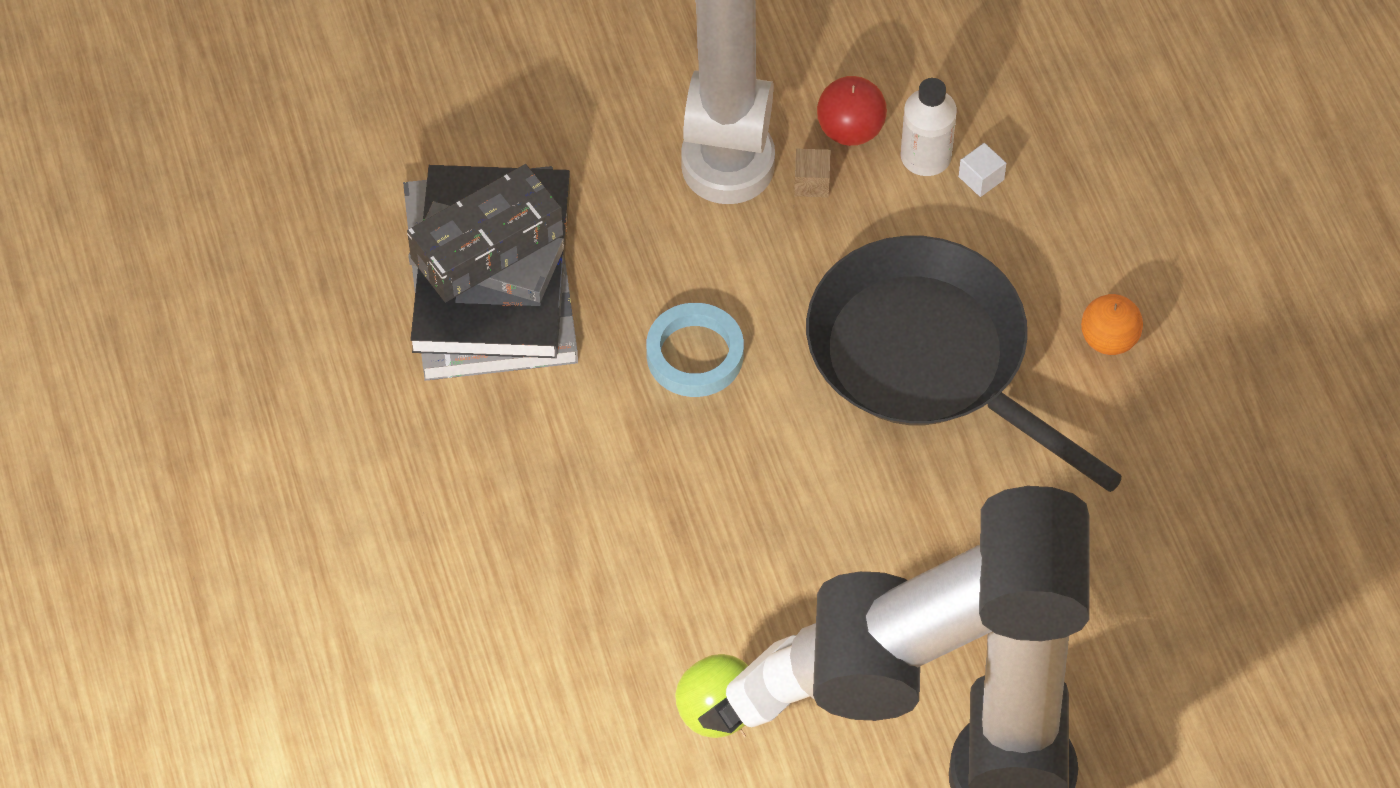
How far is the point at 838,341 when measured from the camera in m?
3.747

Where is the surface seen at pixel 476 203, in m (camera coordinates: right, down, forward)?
(-0.241, -0.205, 3.689)

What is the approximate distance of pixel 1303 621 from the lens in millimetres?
3575

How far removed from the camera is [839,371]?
372.7 cm

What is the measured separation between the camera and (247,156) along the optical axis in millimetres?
3878

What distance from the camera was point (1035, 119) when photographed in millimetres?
3903

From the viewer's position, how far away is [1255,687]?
3.536 m

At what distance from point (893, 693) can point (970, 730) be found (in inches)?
10.53

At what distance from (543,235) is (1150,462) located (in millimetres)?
697

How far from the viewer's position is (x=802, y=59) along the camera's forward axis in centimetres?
394.7

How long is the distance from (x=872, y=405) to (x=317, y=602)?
0.633m

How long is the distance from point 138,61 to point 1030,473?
1.139 metres

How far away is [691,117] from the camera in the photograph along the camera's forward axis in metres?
3.744

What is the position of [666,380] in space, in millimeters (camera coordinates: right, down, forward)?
(-36, -15, 3704)

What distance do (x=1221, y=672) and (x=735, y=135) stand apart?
0.785 metres

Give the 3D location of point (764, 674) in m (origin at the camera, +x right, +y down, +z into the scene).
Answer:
(0.062, 0.268, 3.276)

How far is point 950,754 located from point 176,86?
1198 millimetres

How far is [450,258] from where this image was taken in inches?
143.83
